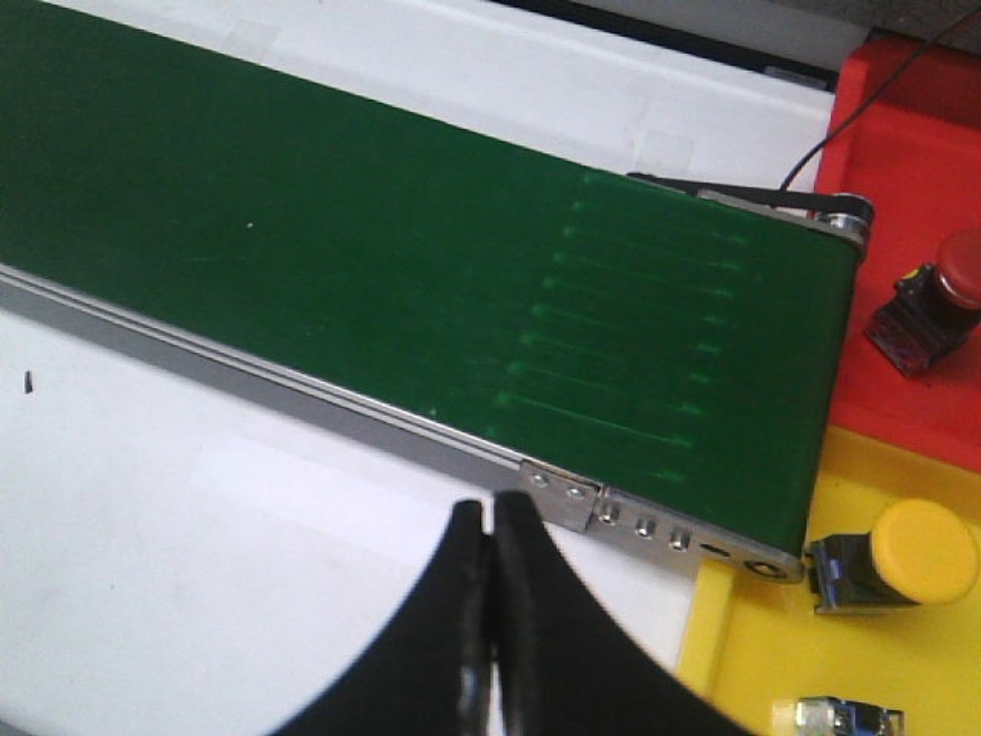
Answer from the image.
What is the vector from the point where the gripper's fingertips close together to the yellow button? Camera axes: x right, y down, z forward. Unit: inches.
[6.0, 1.6, 6.1]
